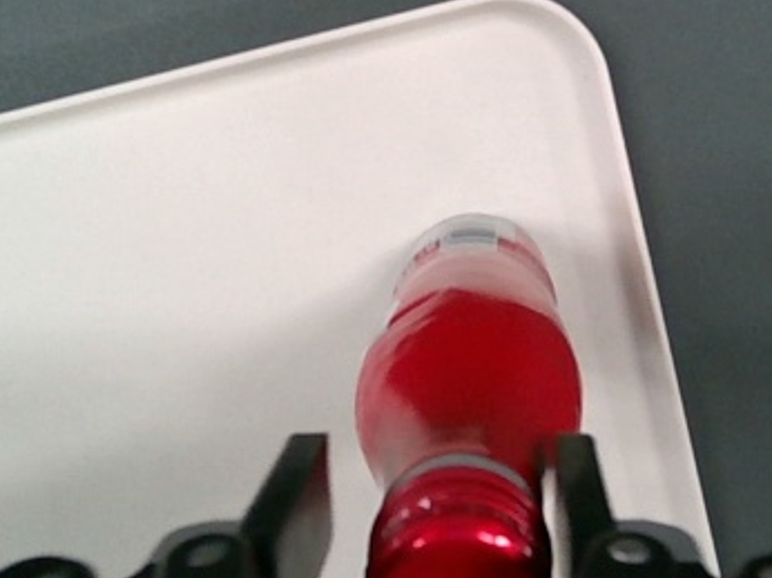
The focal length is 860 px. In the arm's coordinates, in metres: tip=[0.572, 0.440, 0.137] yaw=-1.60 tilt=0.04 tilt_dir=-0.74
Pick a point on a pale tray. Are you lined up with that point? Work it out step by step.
Pale tray: at (97, 295)
Going straight down, the gripper lands at: (429, 479)
Error right in the image ≈ -0.123 m
Error up in the image ≈ 0.002 m
Image right, in the arm's axes = (cos(yaw), sin(yaw)) = (cos(-1.60), sin(-1.60)) = (-0.029, -1.000)
Image up, in the arm's axes = (-sin(yaw), cos(yaw)) = (1.000, -0.029)
Move = error right × image right + error up × image up = -0.123 × (-0.029, -1.000) + 0.002 × (1.000, -0.029) = (0.006, 0.123) m
Target = tip + move = (0.572, 0.440) + (0.006, 0.123) = (0.578, 0.563) m
Distance to move = √(0.006² + 0.123²) = 0.123 m
Lined up (within 0.02 m)? 0.123 ≥ 0.02, so no
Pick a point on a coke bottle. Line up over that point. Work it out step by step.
Coke bottle: at (458, 371)
Going straight down, the gripper lands at: (429, 479)
Error right in the image ≈ 0.006 m
Error up in the image ≈ 0.016 m
Image right, in the arm's axes = (cos(yaw), sin(yaw)) = (cos(-1.60), sin(-1.60)) = (-0.029, -1.000)
Image up, in the arm's axes = (-sin(yaw), cos(yaw)) = (1.000, -0.029)
Move = error right × image right + error up × image up = 0.006 × (-0.029, -1.000) + 0.016 × (1.000, -0.029) = (0.016, -0.006) m
Target = tip + move = (0.572, 0.440) + (0.016, -0.006) = (0.588, 0.434) m
Distance to move = √(0.016² + (-0.006)²) = 0.017 m
Lined up already (within 0.02 m)? 0.017 < 0.02, so yes
